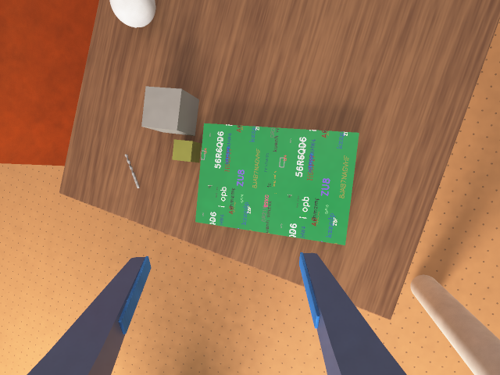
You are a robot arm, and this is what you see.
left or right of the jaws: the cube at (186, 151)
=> left
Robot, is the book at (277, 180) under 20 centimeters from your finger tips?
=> nope
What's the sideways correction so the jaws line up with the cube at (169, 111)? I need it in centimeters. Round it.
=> left by 10 centimeters
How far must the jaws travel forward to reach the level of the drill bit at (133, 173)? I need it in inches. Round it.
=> 14 inches
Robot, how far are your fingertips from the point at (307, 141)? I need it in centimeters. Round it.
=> 30 centimeters
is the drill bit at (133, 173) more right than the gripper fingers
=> nope
